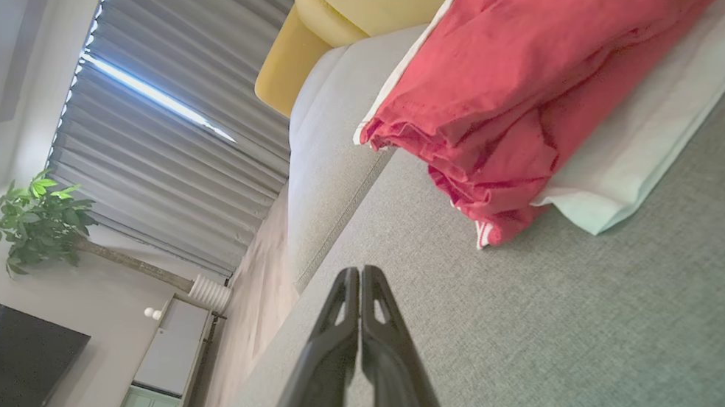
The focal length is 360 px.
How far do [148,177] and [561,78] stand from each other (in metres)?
4.08

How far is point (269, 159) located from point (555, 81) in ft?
12.21

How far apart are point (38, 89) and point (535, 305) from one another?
14.084ft

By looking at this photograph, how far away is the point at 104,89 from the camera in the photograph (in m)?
3.29

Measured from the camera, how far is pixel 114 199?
3.60 meters

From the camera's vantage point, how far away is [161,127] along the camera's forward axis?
346.8 cm

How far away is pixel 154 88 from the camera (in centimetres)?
335.2

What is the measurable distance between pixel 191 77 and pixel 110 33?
0.71 metres

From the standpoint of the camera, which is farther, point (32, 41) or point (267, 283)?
point (32, 41)

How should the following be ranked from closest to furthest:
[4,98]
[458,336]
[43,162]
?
[458,336]
[4,98]
[43,162]

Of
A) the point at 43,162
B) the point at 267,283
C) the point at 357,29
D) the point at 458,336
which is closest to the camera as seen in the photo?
the point at 458,336

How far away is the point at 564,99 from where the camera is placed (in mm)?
164

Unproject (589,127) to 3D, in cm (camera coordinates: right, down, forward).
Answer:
(9.6, -3.2, 15.8)

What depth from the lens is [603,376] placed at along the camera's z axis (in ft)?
0.40

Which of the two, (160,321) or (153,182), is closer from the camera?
(160,321)

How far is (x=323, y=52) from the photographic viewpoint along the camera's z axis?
262.6cm

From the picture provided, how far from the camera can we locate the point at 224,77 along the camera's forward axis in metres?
3.42

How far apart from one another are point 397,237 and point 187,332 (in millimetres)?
2894

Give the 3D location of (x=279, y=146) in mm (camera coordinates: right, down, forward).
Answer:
(-824, -555, 3687)

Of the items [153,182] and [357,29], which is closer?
[357,29]

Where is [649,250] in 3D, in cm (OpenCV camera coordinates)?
(10.6, 1.7, 13.3)

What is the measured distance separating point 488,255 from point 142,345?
328.5cm

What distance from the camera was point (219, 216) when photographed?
3.83 meters
